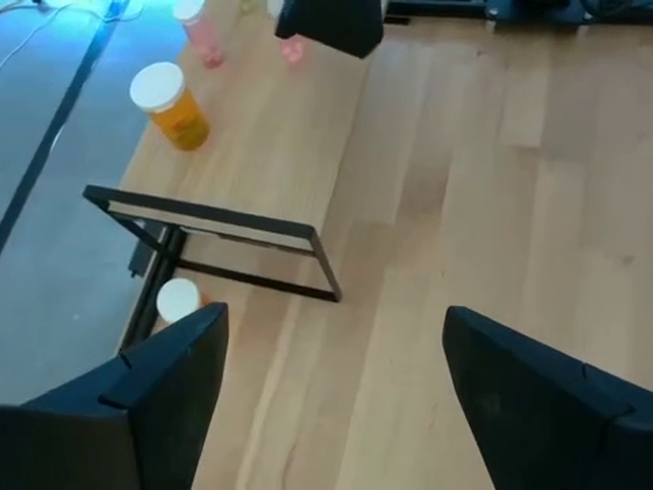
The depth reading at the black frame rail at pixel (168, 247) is 519 mm.
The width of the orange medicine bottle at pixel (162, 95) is 41 mm.
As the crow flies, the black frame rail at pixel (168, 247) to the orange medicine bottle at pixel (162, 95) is 209 mm.
